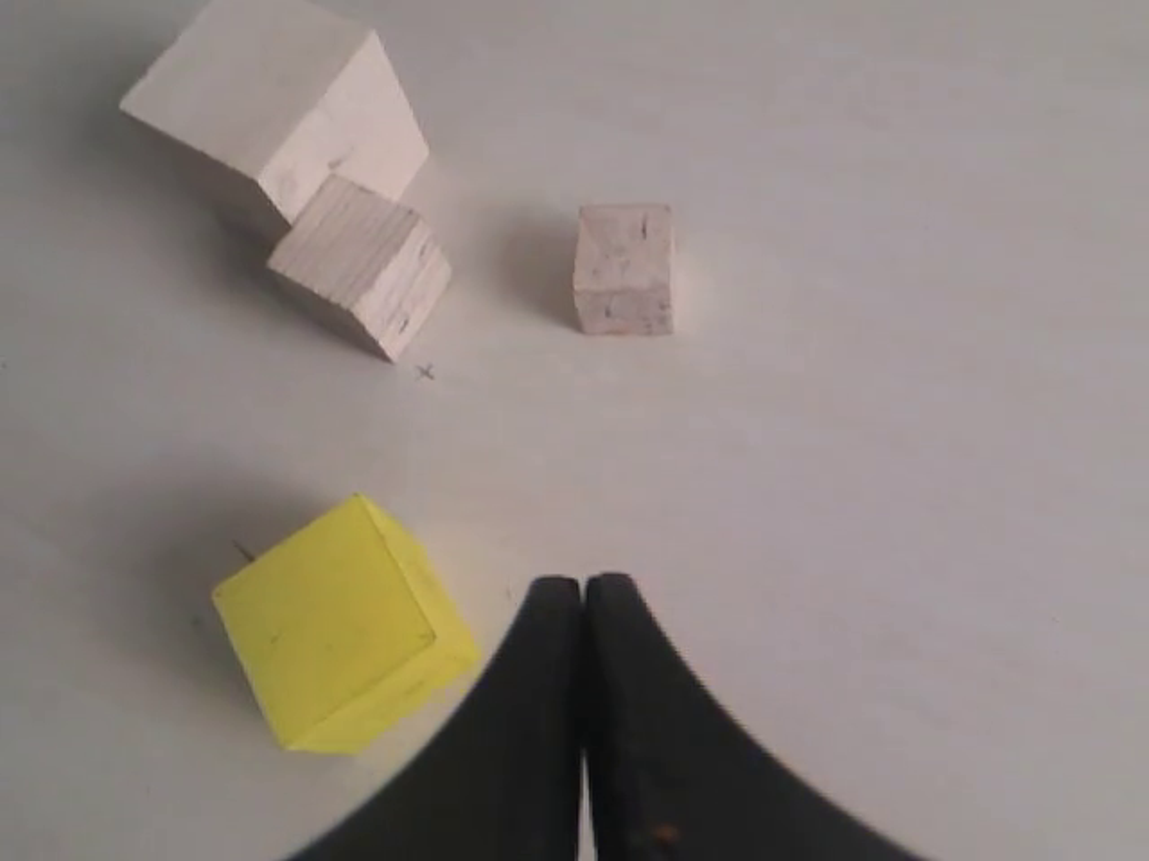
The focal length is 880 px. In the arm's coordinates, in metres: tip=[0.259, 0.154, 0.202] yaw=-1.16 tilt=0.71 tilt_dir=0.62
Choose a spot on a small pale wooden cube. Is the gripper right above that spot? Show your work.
Small pale wooden cube: pixel (623, 259)
Going straight down, the gripper lands at: (669, 682)
Error right in the image ~ -0.012 m
Error up in the image ~ 0.160 m
Image right, in the arm's axes = (cos(yaw), sin(yaw)) = (cos(-1.16), sin(-1.16)) = (0.399, -0.917)
Image up, in the arm's axes = (-sin(yaw), cos(yaw)) = (0.917, 0.399)
Move = error right * image right + error up * image up = -0.012 * (0.399, -0.917) + 0.160 * (0.917, 0.399) = (0.142, 0.075) m
New position = tip + move = (0.259, 0.154) + (0.142, 0.075) = (0.401, 0.229) m
Length of the move = sqrt(0.142**2 + 0.075**2) = 0.161 m
Lined up (within 0.02 m)? 0.161 >= 0.02, so no
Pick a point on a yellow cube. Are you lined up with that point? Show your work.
Yellow cube: pixel (342, 619)
Going straight down, the gripper lands at: (669, 682)
Error right in the image ~ -0.105 m
Error up in the image ~ 0.017 m
Image right, in the arm's axes = (cos(yaw), sin(yaw)) = (cos(-1.16), sin(-1.16)) = (0.399, -0.917)
Image up, in the arm's axes = (-sin(yaw), cos(yaw)) = (0.917, 0.399)
Move = error right * image right + error up * image up = -0.105 * (0.399, -0.917) + 0.017 * (0.917, 0.399) = (-0.026, 0.103) m
New position = tip + move = (0.259, 0.154) + (-0.026, 0.103) = (0.233, 0.257) m
Length of the move = sqrt((-0.026)**2 + 0.103**2) = 0.106 m
Lined up (within 0.02 m)? 0.106 >= 0.02, so no
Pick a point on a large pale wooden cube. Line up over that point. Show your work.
Large pale wooden cube: pixel (277, 94)
Going straight down, the gripper lands at: (669, 682)
Error right in the image ~ -0.147 m
Error up in the image ~ 0.221 m
Image right, in the arm's axes = (cos(yaw), sin(yaw)) = (cos(-1.16), sin(-1.16)) = (0.399, -0.917)
Image up, in the arm's axes = (-sin(yaw), cos(yaw)) = (0.917, 0.399)
Move = error right * image right + error up * image up = -0.147 * (0.399, -0.917) + 0.221 * (0.917, 0.399) = (0.144, 0.223) m
New position = tip + move = (0.259, 0.154) + (0.144, 0.223) = (0.403, 0.377) m
Length of the move = sqrt(0.144**2 + 0.223**2) = 0.265 m
Lined up to begin with (within 0.02 m)? 0.265 >= 0.02, so no
